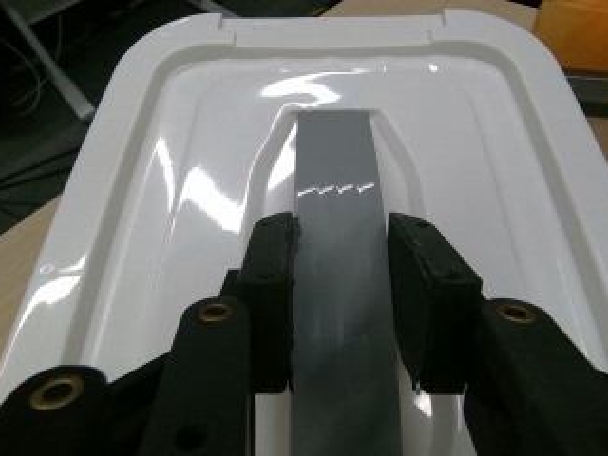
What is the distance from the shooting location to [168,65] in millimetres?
217

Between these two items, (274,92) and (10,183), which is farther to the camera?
(10,183)

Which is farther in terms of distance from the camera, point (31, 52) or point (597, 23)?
point (31, 52)

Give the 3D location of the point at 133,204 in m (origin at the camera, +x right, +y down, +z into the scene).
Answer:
(-0.075, -0.010, 0.181)

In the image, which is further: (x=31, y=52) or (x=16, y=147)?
(x=31, y=52)

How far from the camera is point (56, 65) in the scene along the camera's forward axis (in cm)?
173.7

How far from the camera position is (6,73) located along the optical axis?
1715 millimetres

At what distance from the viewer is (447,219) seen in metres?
0.172

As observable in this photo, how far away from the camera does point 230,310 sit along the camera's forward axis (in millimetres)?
72

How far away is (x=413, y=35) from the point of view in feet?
0.720

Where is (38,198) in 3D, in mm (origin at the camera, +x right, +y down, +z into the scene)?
(-894, -99, 1389)

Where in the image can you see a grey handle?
(335, 162)

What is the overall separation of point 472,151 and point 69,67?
214.8 cm

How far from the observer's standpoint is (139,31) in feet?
6.470

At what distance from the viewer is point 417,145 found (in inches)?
7.53

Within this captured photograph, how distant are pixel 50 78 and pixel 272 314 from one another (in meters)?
2.154

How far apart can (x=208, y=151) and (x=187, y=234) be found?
45 millimetres

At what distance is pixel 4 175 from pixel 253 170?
1681 mm
